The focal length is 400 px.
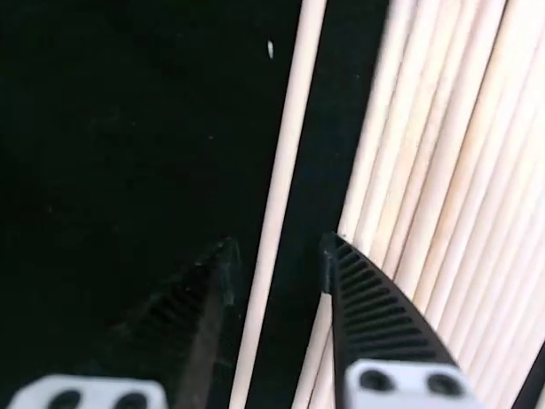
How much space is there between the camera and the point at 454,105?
11.8cm

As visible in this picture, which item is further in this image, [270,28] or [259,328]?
[259,328]

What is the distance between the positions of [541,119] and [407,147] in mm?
40

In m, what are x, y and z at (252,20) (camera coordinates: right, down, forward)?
(-0.005, -0.050, 0.109)

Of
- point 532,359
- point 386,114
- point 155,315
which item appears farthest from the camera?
point 532,359

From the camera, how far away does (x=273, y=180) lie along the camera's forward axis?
4.87 inches

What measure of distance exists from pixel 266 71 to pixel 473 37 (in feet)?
0.191

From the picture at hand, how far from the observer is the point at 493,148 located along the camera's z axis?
0.122 m

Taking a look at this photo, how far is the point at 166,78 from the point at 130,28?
0.050ft

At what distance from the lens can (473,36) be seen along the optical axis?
112mm

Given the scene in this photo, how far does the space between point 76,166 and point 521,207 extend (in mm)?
138

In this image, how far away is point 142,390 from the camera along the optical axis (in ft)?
0.239

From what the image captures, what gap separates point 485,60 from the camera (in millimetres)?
114

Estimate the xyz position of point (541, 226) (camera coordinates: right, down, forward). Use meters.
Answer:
(0.087, 0.007, 0.131)

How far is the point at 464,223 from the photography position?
0.430 ft

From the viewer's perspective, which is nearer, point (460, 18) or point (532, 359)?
point (460, 18)

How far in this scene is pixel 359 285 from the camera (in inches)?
4.26

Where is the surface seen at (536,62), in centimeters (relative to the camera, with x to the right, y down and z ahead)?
(7.5, -4.0, 11.5)

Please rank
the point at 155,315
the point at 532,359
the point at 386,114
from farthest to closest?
the point at 532,359
the point at 386,114
the point at 155,315

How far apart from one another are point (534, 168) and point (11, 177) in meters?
0.159

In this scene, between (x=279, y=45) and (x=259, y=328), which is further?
(x=259, y=328)

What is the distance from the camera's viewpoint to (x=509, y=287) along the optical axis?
0.139 m
